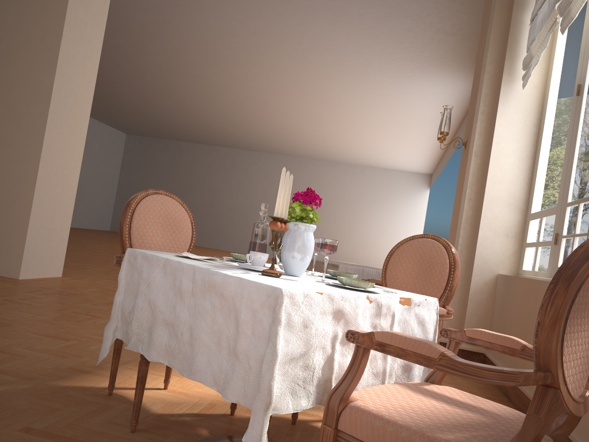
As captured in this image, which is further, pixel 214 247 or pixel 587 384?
pixel 214 247

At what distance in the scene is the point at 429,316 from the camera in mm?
1710

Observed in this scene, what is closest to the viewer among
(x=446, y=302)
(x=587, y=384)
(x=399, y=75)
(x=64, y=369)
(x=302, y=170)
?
(x=587, y=384)

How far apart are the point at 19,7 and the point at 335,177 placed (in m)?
14.8

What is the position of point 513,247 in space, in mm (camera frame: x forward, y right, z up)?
(4193, 1799, -164)

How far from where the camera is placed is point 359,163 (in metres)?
18.7

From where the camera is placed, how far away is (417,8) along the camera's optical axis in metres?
6.55

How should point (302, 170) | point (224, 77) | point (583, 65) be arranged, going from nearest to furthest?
point (583, 65) < point (224, 77) < point (302, 170)

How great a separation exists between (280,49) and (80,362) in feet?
23.8

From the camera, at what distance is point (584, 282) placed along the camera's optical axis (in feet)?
3.27

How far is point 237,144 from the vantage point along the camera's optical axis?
62.3ft

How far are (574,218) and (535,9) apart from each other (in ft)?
6.52

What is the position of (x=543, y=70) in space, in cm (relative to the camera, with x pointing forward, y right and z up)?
(423, 207, 130)

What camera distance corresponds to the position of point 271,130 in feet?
51.1

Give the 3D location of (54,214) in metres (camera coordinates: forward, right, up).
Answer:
(5.30, -2.49, 0.13)

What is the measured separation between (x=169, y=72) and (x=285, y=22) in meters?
4.39

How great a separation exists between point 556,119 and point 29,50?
4841mm

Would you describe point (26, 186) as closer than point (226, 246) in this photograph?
Yes

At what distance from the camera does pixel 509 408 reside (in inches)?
55.6

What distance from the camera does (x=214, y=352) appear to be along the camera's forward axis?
1.35 m

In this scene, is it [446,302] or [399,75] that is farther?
[399,75]

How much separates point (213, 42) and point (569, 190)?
717 cm

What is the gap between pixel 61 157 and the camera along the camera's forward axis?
207 inches
